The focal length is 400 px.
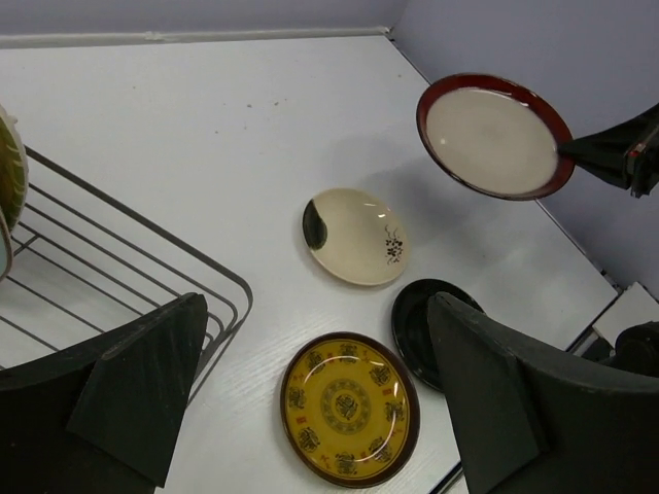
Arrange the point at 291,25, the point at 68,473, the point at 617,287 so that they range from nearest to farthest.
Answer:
the point at 68,473 → the point at 617,287 → the point at 291,25

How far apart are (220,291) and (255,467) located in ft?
0.568

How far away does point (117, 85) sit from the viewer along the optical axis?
1.732 ft

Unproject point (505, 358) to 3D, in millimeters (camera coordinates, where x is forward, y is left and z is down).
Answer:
(84, -36, 22)

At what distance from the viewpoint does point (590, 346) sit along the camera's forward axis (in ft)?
1.920

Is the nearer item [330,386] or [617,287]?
[330,386]

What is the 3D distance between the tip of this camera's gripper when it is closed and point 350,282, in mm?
341

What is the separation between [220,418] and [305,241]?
0.741 feet

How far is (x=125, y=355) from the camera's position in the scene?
0.090m

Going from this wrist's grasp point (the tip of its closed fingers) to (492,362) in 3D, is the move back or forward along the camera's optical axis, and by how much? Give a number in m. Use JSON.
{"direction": "back", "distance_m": 0.060}

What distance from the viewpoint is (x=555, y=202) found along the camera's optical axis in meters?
0.769

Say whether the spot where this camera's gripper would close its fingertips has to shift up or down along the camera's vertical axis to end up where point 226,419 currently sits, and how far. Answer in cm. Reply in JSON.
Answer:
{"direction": "down", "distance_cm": 13.5}

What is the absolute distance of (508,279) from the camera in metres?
0.594

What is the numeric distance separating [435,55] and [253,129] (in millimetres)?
508

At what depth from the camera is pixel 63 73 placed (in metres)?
0.507

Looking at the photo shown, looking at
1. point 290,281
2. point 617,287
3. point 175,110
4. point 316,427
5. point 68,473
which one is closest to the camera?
point 68,473

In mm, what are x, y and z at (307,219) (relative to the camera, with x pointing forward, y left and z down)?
(504, 31, -41)

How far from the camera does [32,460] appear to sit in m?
0.064

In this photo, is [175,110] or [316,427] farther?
[175,110]

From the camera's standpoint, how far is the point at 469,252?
0.596 m

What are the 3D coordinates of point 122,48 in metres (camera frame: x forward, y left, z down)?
(0.568, 0.300, -0.291)

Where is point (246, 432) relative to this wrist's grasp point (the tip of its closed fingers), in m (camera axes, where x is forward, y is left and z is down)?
(0.214, 0.072, 0.147)

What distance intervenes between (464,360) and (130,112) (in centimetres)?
54.0

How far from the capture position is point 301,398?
1.290 feet

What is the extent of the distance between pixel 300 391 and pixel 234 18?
2.055 feet

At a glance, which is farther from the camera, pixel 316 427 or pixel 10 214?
pixel 316 427

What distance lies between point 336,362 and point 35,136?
41.7 cm
